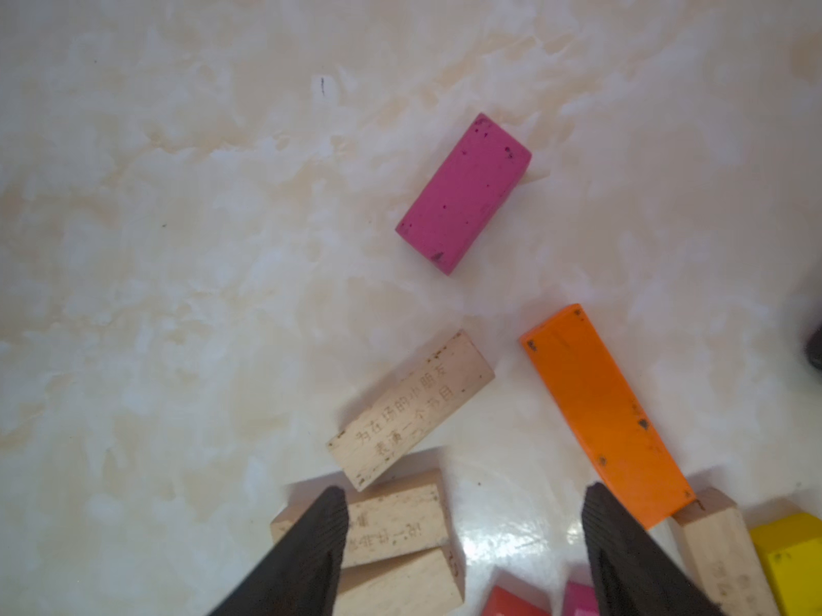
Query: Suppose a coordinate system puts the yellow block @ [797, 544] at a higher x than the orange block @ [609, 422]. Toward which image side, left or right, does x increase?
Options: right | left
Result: right
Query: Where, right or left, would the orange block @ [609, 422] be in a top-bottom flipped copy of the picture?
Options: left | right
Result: right
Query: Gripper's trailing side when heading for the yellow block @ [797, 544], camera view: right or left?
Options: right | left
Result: left
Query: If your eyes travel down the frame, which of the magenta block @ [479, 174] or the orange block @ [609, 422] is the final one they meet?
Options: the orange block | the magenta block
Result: the orange block
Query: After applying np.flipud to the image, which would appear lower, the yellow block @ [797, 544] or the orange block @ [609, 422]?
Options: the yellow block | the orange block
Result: the orange block
